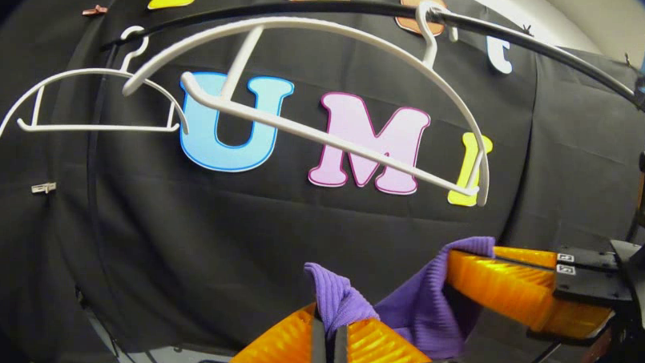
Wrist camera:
Camera-wise, point (x=306, y=295) or point (x=285, y=332), which is closer? Reply in plain English.
Point (x=285, y=332), by the look of it.

Say the depth of point (x=230, y=135). In inches, please. Reply in plain English.
25.2 inches or so.

Depth of point (x=118, y=242) from the viewer? In inches, please. Reply in plain English.
Its depth is about 23.5 inches.

For this image, determine the depth of point (x=342, y=58). In inches, please. Reply in plain English.
Estimated at 27.4 inches.

Any idea how far point (x=521, y=53) is from point (x=230, y=135)? In inches, please. Reply in plain English.
About 49.9 inches apart.

What is the depth value of point (x=521, y=53)? In inches, please. Reply in plain English.
Roughly 29.6 inches from the viewpoint.

